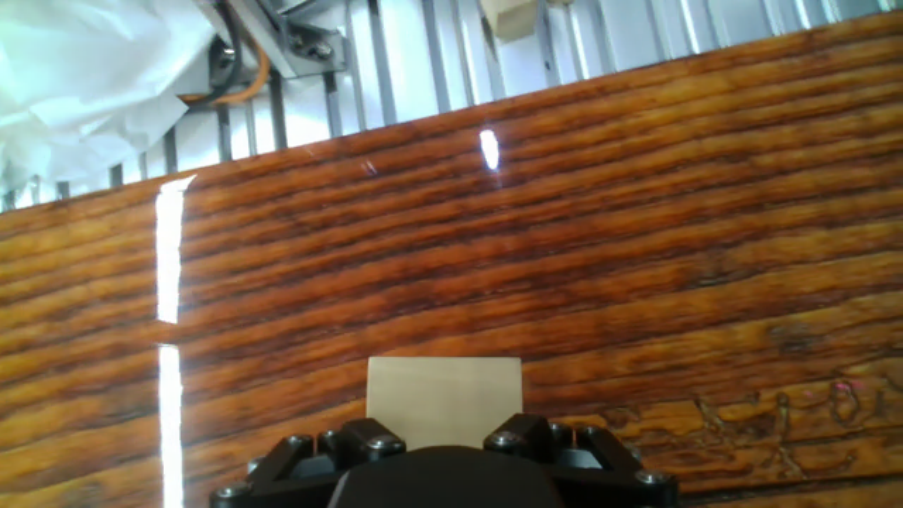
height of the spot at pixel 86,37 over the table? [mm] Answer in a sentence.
Measured up from the table, the spot at pixel 86,37 is at 84 millimeters.
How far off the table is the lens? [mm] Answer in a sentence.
The lens's height over the table is 423 millimeters.
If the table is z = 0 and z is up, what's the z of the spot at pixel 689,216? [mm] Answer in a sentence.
Relative to the table, the height of the spot at pixel 689,216 is 0 millimeters.
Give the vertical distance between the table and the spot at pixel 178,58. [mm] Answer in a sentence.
Relative to the table, the height of the spot at pixel 178,58 is 48 millimeters.
